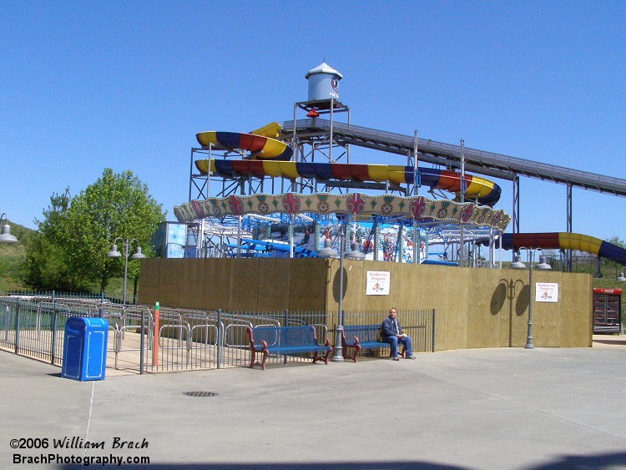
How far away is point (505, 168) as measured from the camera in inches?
1722

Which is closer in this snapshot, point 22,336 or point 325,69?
point 22,336

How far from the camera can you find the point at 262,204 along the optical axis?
24.5 meters

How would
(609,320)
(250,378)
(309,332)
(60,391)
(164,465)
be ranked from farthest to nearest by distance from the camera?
(609,320) > (309,332) > (250,378) > (60,391) > (164,465)

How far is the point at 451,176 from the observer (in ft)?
127

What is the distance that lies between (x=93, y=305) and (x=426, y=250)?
25.9m

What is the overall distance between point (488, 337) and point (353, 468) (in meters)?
15.6

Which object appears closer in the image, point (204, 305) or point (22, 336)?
point (22, 336)

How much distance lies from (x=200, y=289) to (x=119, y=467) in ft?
46.9

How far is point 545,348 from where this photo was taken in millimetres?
22438

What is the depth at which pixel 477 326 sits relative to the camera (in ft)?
70.3

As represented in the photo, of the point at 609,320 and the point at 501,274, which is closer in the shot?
the point at 501,274

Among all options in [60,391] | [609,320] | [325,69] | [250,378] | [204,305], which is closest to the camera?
[60,391]

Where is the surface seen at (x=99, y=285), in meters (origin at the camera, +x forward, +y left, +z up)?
(53.31, 17.39, -4.08)

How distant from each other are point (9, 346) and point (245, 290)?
6.52 meters

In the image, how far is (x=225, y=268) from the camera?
20188mm

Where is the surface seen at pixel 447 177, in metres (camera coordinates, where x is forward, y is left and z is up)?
(38.72, -7.98, 3.41)

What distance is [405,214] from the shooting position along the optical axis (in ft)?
83.2

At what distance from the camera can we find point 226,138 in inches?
1578

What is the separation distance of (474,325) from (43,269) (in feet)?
118

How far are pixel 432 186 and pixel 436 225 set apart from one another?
4203 mm

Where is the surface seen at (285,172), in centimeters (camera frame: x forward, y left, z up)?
(3594, 149, 344)

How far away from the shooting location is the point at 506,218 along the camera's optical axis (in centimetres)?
2864
